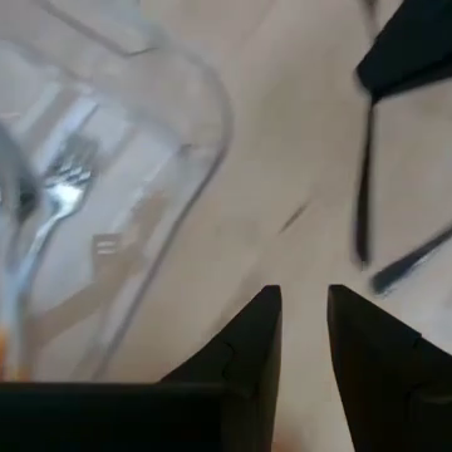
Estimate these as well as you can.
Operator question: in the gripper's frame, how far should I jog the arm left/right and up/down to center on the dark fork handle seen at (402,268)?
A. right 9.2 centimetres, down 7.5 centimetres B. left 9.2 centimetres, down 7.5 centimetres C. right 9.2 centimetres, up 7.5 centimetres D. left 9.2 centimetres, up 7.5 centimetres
A.
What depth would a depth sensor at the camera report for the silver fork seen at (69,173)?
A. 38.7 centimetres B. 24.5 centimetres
B.
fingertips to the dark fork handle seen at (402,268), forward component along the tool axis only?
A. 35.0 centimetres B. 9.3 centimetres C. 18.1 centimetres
C.
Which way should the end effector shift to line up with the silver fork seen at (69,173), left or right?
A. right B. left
B.
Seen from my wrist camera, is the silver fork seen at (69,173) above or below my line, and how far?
Up 0.4 centimetres.
